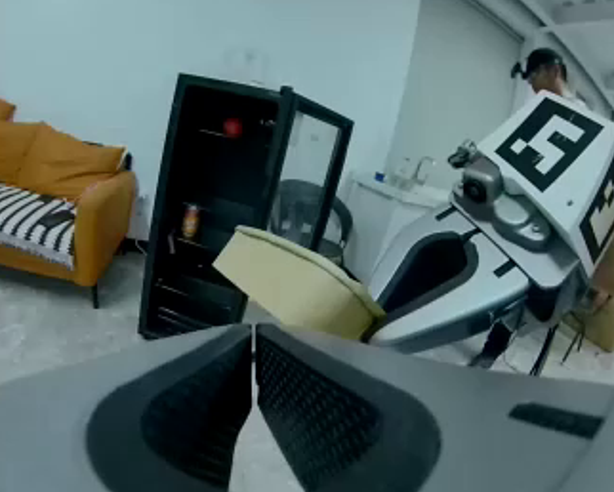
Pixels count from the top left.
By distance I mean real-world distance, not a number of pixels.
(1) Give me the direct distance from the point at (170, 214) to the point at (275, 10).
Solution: 135.1 centimeters
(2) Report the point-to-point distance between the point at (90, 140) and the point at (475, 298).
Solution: 180.2 centimeters
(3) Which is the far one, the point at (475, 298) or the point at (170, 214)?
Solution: the point at (170, 214)
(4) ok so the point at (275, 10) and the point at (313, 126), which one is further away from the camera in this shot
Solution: the point at (275, 10)
